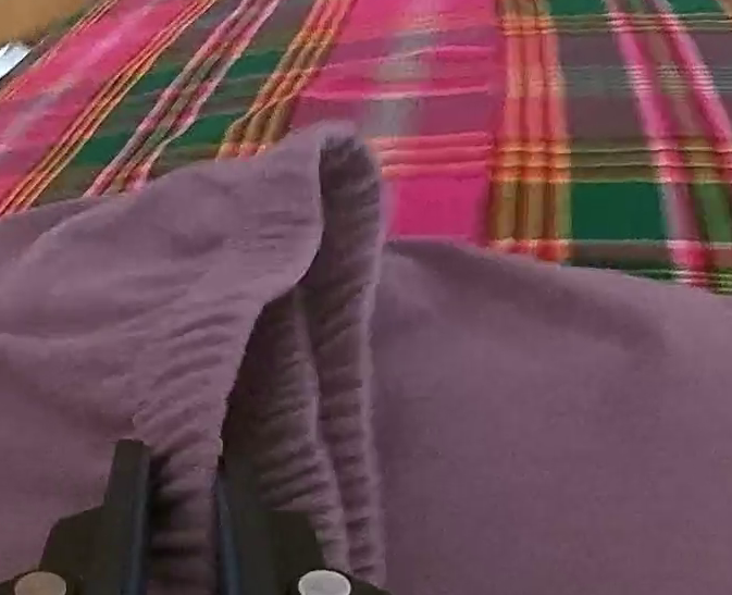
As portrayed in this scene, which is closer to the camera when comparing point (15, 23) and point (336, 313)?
point (336, 313)

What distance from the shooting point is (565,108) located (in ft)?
0.94

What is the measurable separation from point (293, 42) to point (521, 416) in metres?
0.32

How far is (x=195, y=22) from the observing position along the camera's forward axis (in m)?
0.49

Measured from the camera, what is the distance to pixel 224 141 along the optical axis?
32.6 centimetres

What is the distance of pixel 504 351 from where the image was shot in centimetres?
17.7

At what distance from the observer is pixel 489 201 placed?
25.1cm

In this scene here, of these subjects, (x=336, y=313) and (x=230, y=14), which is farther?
(x=230, y=14)

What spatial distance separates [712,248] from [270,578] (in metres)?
0.19

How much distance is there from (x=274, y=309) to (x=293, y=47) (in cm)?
29.6

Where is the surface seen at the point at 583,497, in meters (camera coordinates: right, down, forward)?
(0.053, 0.045, 0.146)

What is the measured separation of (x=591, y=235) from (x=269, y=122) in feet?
0.59

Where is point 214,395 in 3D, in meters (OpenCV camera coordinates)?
(-0.030, 0.020, 0.133)

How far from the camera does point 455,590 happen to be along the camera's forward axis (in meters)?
0.14

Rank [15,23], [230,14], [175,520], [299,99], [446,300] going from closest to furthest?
[175,520]
[446,300]
[299,99]
[230,14]
[15,23]

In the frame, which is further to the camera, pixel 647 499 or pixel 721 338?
pixel 721 338

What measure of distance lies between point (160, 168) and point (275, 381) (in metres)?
0.21

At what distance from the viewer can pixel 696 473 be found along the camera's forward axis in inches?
5.55

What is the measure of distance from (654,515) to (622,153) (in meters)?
0.16

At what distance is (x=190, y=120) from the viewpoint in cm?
35.8

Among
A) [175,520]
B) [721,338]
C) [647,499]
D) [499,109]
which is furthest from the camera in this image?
[499,109]

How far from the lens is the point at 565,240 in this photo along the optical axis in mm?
227

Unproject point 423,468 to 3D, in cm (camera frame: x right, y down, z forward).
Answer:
(1.5, 4.1, 16.1)
